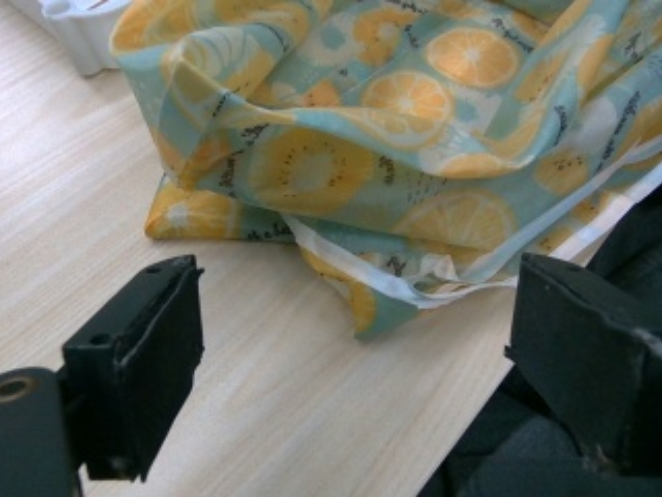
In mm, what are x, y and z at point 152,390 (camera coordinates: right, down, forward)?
(-30, 24, 75)

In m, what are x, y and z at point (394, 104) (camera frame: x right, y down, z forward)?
(0.033, -0.076, 0.238)

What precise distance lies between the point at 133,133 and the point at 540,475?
257 mm

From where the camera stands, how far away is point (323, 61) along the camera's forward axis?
253 mm

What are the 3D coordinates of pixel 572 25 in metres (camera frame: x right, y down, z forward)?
(0.088, -0.081, 0.165)

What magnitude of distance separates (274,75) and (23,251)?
0.152 m

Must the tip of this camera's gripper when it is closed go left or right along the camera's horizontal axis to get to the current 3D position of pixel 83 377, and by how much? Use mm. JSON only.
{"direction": "left", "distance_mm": 44}

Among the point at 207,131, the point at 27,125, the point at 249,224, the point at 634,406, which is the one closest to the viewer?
the point at 634,406

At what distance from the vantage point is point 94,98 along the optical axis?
0.244 metres

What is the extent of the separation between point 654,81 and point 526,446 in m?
0.165

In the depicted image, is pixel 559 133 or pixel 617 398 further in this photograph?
pixel 559 133

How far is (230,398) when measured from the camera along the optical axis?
0.162m

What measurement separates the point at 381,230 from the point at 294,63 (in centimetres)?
13.3

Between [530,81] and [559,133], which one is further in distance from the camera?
[530,81]

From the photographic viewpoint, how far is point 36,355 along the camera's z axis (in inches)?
6.70

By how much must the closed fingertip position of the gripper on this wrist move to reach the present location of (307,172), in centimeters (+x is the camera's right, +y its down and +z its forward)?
(-1.6, -3.3, 3.9)

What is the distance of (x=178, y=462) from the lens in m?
0.152

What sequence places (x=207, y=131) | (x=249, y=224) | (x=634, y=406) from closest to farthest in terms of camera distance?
(x=634, y=406) → (x=207, y=131) → (x=249, y=224)

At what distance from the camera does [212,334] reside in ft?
0.573

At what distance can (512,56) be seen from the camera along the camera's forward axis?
0.251 metres

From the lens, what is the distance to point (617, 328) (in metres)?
0.069

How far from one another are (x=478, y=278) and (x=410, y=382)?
0.157 feet

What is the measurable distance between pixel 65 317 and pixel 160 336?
0.416ft

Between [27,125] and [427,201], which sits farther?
[27,125]

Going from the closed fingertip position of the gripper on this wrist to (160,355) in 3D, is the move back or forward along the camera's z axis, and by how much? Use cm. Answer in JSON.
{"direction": "back", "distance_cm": 3.6}

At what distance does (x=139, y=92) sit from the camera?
12.2 centimetres

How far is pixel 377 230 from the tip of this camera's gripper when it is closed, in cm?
6.2
